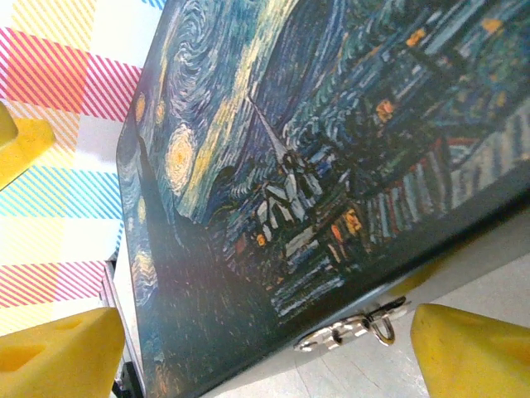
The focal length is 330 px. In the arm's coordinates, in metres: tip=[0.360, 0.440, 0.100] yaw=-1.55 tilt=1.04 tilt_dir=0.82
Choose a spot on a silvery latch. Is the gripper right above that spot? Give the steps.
Silvery latch: pixel (352, 329)
Going straight down, the gripper lands at: (266, 323)
Offset right in the image ≈ 0.019 m
Offset up in the image ≈ 0.000 m
Image right, in the arm's axes = (cos(yaw), sin(yaw)) = (cos(-1.55), sin(-1.55)) = (0.021, -1.000)
Image up, in the arm's axes = (-sin(yaw), cos(yaw)) = (1.000, 0.021)
Move = offset right * image right + offset up * image up = 0.019 * (0.021, -1.000) + 0.000 * (1.000, 0.021) = (0.000, -0.019) m
Target = tip + move = (0.360, 0.440) + (0.000, -0.019) = (0.360, 0.421) m
Distance to move = sqrt(0.000^2 + (-0.019)^2) = 0.019 m
Lined up (within 0.02 m)? 0.019 < 0.02, so yes
